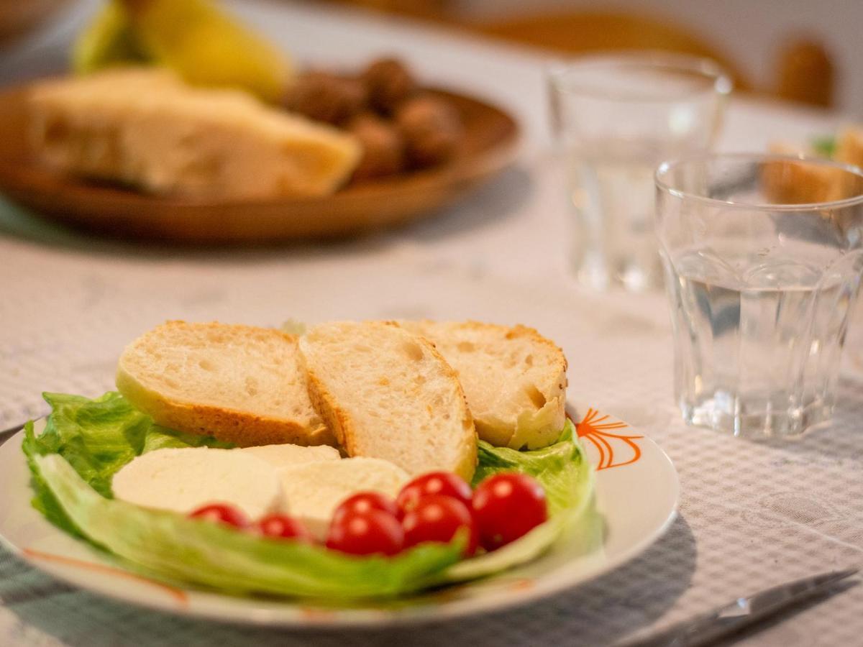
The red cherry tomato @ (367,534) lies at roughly 0.46 metres from the camera.
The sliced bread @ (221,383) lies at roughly 0.57 metres from the camera.
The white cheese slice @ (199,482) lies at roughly 0.49 metres from the camera.
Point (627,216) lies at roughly 0.80 metres from the camera.
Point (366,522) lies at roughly 0.46 metres from the camera.
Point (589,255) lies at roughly 0.82 metres from the camera.
